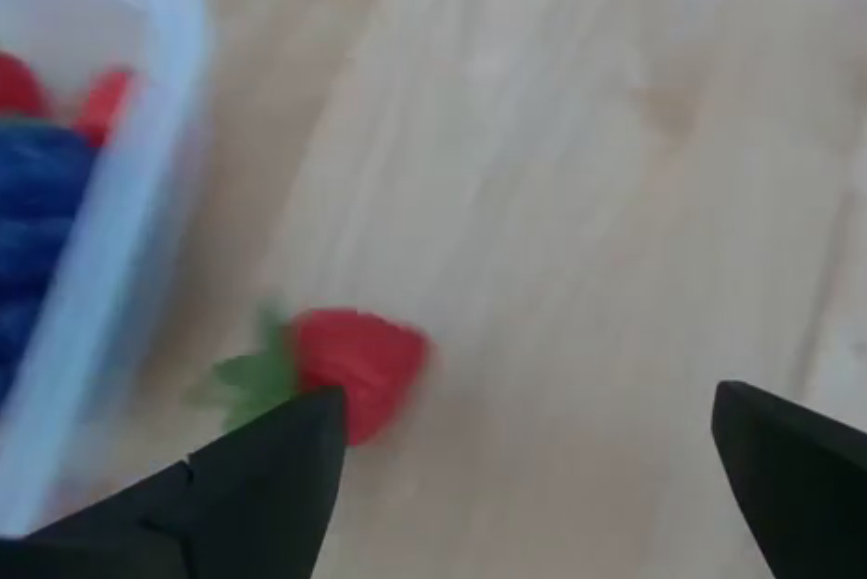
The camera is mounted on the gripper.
The red strawberry at (93, 125): how far in front of the fingers, along the direction the hand points? [cm]
4
In this wrist-cam shot, is the red strawberry at (93, 125) on the left or the right side of the fingers?
left
What is the up/down distance the TCP must travel in the tool frame to align with the red strawberry at (93, 125)? [cm]
5 up
